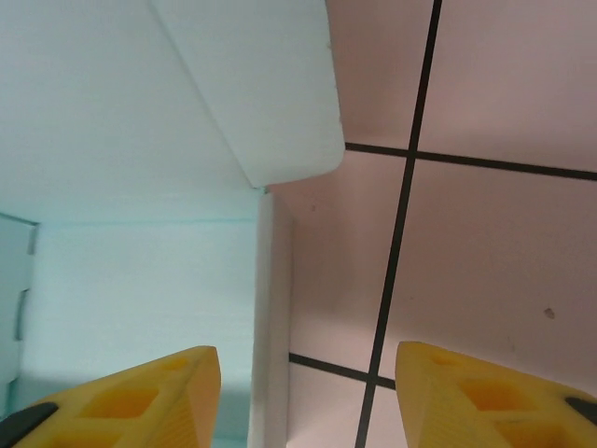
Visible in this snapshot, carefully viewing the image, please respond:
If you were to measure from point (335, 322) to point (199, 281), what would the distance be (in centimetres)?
6.8

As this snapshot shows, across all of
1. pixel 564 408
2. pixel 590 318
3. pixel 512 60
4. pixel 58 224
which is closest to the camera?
pixel 564 408

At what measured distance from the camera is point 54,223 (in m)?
0.199

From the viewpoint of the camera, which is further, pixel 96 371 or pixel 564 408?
pixel 96 371

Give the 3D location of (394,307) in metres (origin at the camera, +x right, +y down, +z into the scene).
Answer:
(0.041, 0.034, 0.157)

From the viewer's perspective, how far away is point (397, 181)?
16.7 cm

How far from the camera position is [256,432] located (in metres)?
0.119

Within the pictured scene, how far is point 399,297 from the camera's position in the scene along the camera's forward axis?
15.7 cm

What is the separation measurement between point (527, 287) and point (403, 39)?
128 millimetres

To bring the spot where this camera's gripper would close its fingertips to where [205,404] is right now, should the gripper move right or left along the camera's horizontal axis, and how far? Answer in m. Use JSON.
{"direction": "left", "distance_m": 0.023}

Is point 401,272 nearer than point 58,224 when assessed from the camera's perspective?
Yes

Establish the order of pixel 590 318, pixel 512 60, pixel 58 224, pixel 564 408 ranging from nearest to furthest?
pixel 564 408
pixel 590 318
pixel 512 60
pixel 58 224

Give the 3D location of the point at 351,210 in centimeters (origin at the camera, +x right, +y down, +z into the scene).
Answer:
(2.4, -0.8, 16.9)

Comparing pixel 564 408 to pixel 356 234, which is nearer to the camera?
pixel 564 408

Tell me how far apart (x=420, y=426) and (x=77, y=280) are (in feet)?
0.604

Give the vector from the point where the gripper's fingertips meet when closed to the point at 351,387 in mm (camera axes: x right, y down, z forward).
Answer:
(20, 33, 62)

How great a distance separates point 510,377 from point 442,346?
85 millimetres

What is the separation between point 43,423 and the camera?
59 millimetres

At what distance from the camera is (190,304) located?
177 millimetres

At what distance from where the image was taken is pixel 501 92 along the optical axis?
16.5 centimetres

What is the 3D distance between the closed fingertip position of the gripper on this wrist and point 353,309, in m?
0.071

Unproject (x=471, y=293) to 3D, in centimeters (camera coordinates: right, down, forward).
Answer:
(7.2, 2.7, 15.2)

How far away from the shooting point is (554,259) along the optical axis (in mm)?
148

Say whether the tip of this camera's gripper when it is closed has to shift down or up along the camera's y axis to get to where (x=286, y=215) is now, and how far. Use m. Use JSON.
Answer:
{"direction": "up", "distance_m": 0.040}

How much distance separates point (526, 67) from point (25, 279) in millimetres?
274

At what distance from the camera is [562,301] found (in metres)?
0.144

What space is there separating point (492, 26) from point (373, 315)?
0.145m
